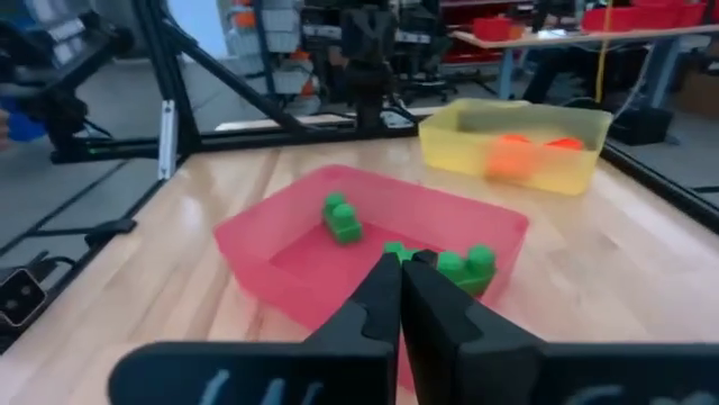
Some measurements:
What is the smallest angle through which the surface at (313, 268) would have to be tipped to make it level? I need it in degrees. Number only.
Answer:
0
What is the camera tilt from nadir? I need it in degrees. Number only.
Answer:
59
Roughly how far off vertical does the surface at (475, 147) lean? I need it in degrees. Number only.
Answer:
3
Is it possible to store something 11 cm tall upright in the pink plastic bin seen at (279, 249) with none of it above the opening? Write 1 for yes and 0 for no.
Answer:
0
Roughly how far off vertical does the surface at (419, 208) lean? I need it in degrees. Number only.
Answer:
6
